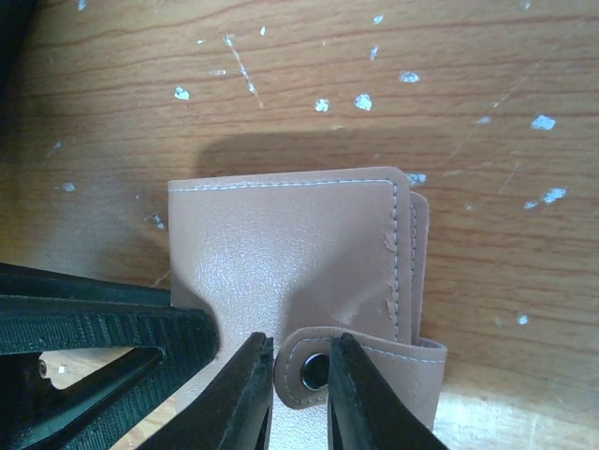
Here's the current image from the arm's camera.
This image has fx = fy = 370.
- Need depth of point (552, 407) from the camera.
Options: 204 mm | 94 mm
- 94 mm
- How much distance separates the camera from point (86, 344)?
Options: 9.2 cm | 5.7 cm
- 9.2 cm
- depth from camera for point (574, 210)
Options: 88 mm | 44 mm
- 88 mm
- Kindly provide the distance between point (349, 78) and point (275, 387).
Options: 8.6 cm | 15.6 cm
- 8.6 cm
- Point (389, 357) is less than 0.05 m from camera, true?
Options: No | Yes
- No
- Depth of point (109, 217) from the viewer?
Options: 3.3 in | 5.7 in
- 5.7 in
